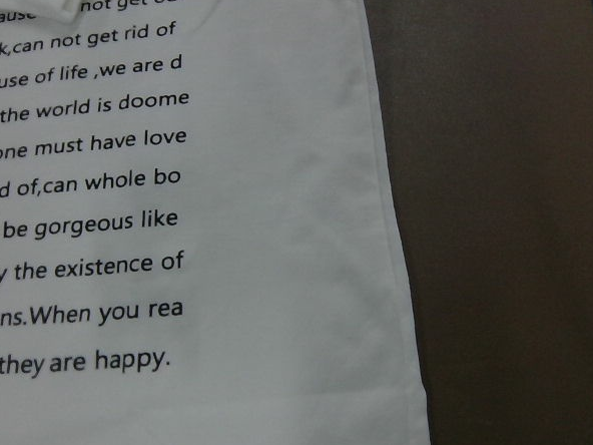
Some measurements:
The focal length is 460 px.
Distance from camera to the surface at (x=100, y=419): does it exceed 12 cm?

Yes.

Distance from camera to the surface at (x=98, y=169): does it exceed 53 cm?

No.

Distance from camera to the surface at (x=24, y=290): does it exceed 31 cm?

No.

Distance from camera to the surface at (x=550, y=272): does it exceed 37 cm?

No.

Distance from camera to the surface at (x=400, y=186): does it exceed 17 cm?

Yes.

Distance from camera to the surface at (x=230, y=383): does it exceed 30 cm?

No.

